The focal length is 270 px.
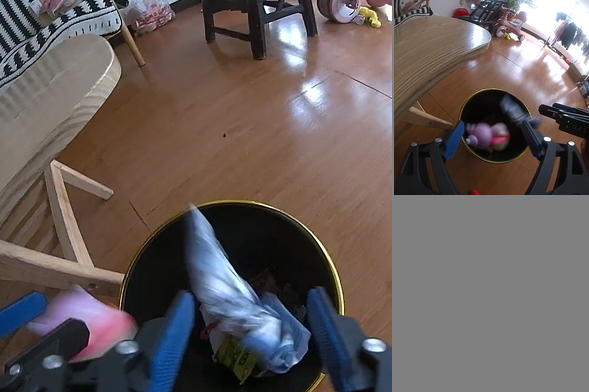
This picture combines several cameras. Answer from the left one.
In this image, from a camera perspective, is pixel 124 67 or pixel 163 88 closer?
pixel 163 88

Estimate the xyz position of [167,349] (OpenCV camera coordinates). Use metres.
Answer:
(-0.012, 0.050, 0.078)

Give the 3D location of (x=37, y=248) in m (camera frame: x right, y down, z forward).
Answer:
(-0.326, 0.090, 0.459)

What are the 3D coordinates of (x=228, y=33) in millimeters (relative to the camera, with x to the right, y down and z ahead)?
(103, -736, 1030)

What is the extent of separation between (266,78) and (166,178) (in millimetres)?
499

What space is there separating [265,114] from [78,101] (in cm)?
66.2

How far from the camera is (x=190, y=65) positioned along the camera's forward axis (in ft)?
3.577

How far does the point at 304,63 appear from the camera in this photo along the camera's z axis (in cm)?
85.4

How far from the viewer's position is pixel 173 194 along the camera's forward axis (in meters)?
0.696

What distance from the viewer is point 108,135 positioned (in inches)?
38.77

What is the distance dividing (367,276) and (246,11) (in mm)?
1005

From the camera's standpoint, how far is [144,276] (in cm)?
32.2

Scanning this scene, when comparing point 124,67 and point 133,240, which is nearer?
point 133,240

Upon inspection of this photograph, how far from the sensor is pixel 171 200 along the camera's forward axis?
685 mm

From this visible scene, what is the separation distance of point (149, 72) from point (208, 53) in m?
0.297

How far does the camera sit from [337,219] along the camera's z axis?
1.651ft

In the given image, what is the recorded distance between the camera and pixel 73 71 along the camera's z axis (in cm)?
24.0

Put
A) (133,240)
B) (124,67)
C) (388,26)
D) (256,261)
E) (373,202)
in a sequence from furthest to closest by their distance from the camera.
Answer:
(124,67) > (388,26) > (133,240) > (373,202) > (256,261)

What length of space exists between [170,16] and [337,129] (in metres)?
1.699

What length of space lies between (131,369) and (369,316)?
48.6cm

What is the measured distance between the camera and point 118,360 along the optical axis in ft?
0.215

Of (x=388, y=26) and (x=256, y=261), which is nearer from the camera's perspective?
(x=256, y=261)

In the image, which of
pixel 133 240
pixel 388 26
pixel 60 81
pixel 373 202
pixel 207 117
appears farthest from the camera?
pixel 388 26
